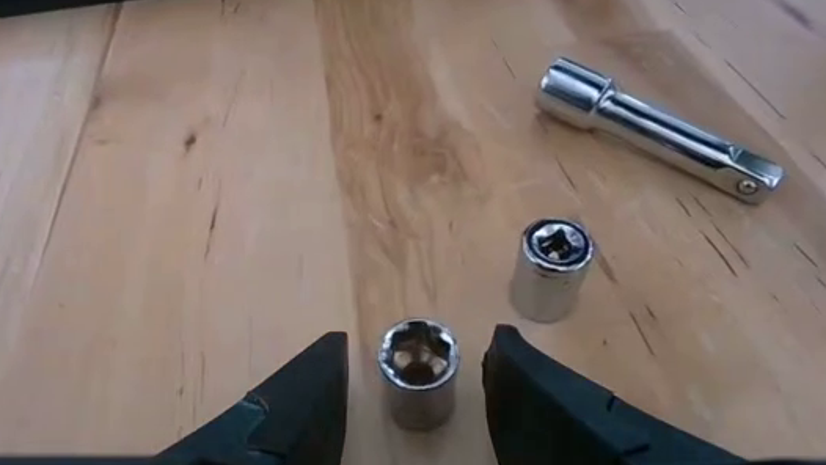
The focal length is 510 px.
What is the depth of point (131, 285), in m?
0.13
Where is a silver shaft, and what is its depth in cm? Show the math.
Pixel: (580, 96)
Opposite edges: (543, 77), (770, 191)
Size in the image = √((770 − 543)² + (191 − 77)²) = 254 px
Physical size ≈ 6.9 cm
Distance = focal length × physical size ÷ size in the image = 510 × 6.9 ÷ 254 = 13.9 cm
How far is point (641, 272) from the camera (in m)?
0.12
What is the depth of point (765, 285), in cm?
11.8
